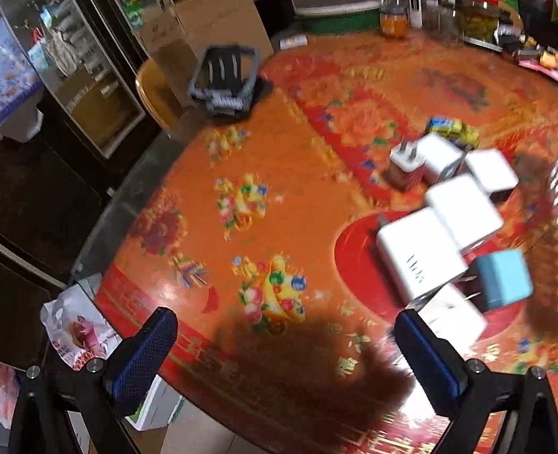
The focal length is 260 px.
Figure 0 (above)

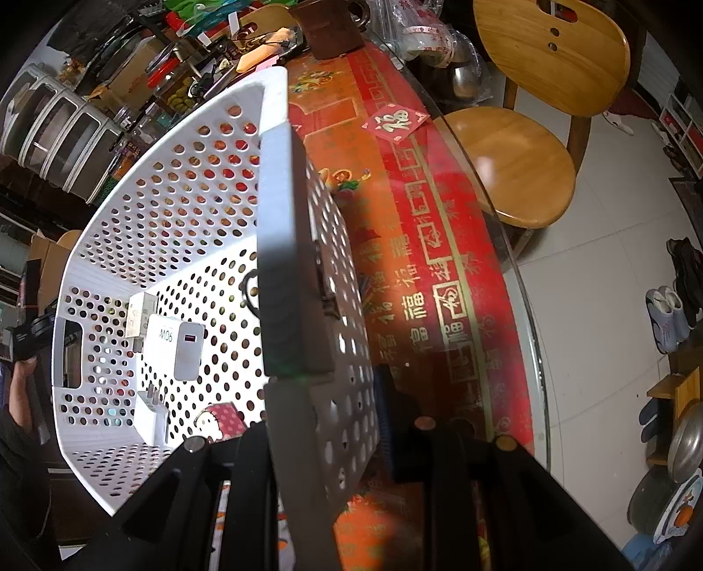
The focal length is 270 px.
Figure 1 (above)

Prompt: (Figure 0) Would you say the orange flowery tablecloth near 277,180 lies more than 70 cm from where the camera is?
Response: No

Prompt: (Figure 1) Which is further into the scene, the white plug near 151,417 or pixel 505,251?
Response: The white plug near 151,417

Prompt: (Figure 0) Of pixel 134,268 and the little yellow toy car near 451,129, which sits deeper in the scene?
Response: Pixel 134,268

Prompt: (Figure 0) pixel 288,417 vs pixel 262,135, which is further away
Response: Pixel 262,135

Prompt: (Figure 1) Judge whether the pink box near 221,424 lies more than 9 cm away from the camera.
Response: Yes

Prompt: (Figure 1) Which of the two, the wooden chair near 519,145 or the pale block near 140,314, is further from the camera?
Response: The wooden chair

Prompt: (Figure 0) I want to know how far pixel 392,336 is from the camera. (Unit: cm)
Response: Approx. 17.5 cm

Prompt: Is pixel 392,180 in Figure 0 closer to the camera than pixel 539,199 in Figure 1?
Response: Yes

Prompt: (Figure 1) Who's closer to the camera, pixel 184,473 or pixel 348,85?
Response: Pixel 184,473

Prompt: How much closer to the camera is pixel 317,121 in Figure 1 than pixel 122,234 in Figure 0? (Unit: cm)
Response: 6.6 cm

